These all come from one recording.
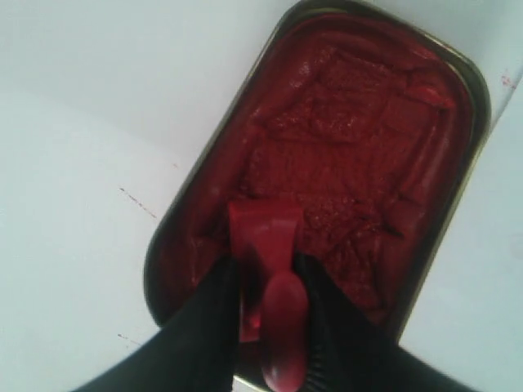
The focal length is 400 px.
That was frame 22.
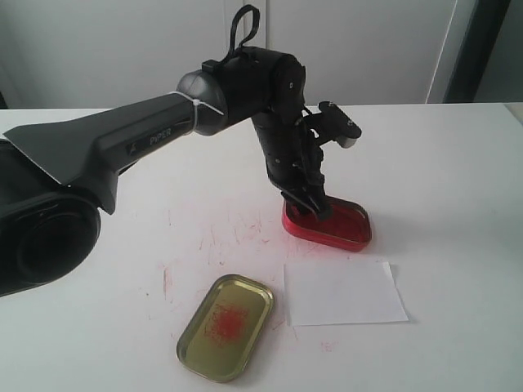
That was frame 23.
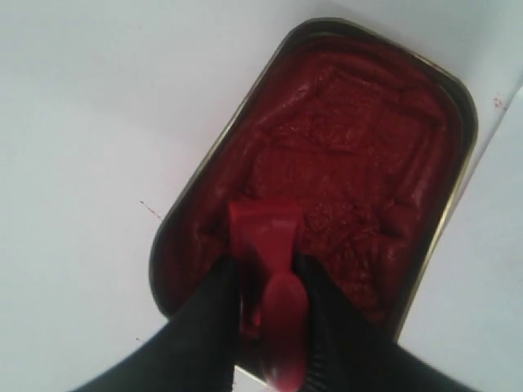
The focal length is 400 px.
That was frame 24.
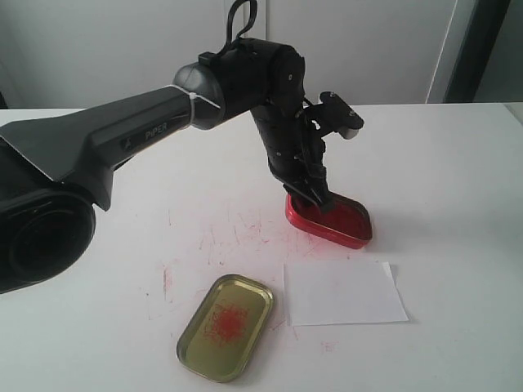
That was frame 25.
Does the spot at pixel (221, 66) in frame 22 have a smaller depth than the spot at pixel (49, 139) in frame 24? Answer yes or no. Yes.
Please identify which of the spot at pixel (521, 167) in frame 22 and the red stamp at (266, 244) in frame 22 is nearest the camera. The red stamp at (266, 244) in frame 22.
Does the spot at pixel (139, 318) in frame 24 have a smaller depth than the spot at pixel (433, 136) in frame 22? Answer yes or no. No.
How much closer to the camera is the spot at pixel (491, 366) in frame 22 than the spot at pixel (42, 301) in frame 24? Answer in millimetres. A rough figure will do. 35 millimetres.
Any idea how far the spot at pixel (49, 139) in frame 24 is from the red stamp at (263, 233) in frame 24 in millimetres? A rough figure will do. 143 millimetres.
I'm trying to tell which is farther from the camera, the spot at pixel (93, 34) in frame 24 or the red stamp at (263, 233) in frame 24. The spot at pixel (93, 34) in frame 24.
